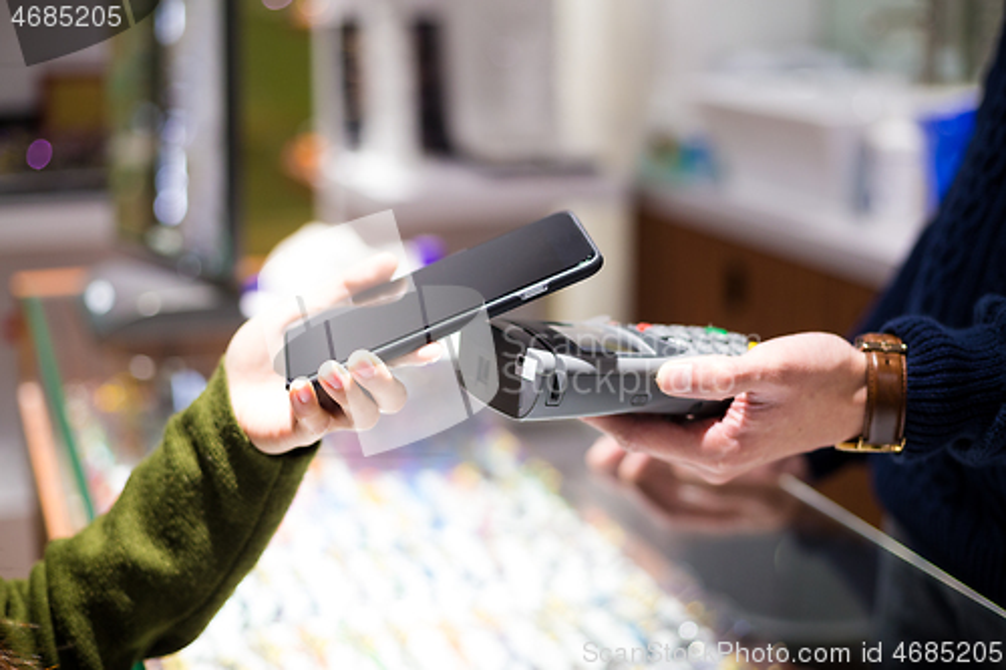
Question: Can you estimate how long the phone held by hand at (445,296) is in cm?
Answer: 14.6

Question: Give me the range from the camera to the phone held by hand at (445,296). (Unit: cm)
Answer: 69.7

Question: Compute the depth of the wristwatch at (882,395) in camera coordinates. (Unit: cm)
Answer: 71.9

